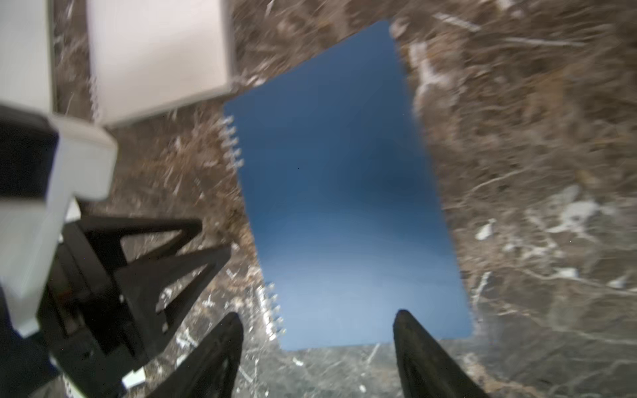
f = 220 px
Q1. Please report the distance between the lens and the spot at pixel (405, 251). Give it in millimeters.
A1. 167 millimeters.

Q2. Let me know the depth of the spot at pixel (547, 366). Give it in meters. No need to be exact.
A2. 0.14 meters.

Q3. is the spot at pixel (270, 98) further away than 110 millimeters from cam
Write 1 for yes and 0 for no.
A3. 1

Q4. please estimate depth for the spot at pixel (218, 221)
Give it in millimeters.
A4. 221 millimeters.

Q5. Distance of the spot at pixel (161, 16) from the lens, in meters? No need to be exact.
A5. 0.23 meters.

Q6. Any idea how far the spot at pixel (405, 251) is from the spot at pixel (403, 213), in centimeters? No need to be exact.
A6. 3 centimeters.

